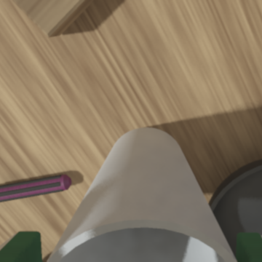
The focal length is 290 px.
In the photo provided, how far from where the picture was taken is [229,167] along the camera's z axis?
20.5cm

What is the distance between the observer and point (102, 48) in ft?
0.597

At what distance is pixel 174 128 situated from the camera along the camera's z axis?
0.197 metres

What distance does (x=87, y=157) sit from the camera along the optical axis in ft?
0.686

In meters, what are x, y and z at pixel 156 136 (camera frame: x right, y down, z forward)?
(0.016, 0.003, 0.179)

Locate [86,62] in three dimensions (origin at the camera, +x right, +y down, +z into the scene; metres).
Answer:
(-0.027, -0.043, 0.186)

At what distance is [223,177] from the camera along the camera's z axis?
20.9cm

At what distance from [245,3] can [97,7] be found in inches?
3.43

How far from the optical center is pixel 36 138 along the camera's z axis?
20.6 centimetres

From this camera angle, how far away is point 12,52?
18.7cm

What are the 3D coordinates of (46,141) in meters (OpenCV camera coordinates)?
(-0.057, 0.007, 0.207)

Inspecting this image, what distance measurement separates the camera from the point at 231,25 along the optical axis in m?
0.172

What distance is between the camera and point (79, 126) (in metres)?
0.201
